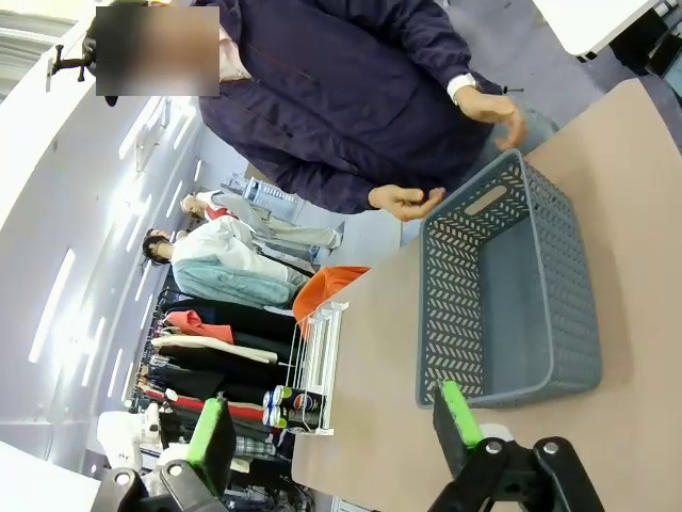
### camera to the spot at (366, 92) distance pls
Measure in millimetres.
672 mm

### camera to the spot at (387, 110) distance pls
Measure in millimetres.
689 mm

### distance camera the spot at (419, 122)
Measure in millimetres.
703 mm

